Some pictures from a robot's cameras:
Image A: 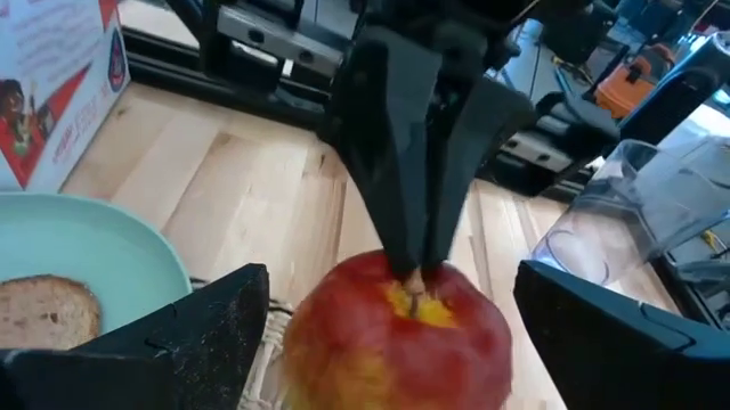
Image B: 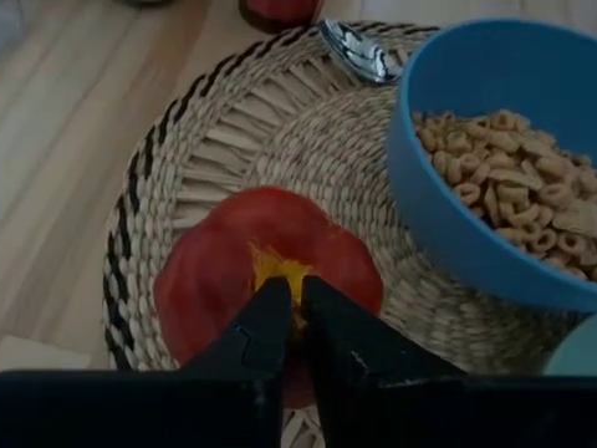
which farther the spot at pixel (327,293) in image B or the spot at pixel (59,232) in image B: the spot at pixel (59,232) in image B
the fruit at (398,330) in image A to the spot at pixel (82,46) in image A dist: 31.9 cm
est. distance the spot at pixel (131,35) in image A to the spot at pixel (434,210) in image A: 43.8 cm
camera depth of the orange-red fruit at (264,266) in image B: 11.3 cm
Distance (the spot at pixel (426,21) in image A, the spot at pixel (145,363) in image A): 15.0 cm
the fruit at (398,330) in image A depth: 10.1 cm
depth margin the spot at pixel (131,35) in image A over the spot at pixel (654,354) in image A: 34.3 cm
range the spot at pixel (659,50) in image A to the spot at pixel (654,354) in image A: 380.5 cm
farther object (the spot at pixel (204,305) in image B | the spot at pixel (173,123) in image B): the spot at pixel (173,123) in image B
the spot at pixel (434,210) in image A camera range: 12.6 cm
